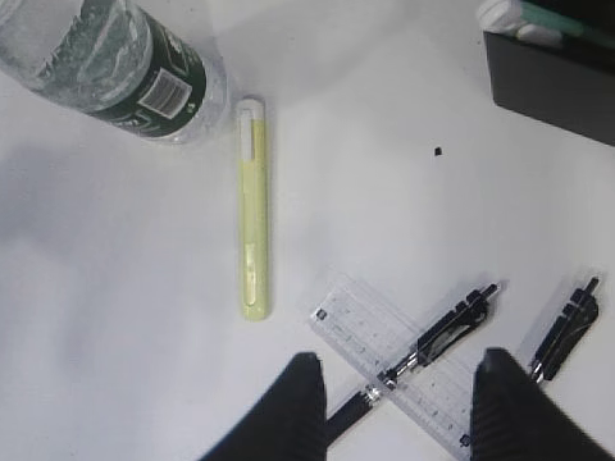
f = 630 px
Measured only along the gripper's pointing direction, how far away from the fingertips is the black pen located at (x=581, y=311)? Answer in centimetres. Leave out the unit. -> 17.4
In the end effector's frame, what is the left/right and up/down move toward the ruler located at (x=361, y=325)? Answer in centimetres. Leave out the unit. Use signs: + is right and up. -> -1.4, -11.6
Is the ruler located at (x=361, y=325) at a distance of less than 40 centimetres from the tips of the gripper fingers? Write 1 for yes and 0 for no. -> 1
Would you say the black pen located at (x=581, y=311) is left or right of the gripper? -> right
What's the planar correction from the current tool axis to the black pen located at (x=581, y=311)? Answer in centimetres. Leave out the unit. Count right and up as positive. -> 9.8, -9.4
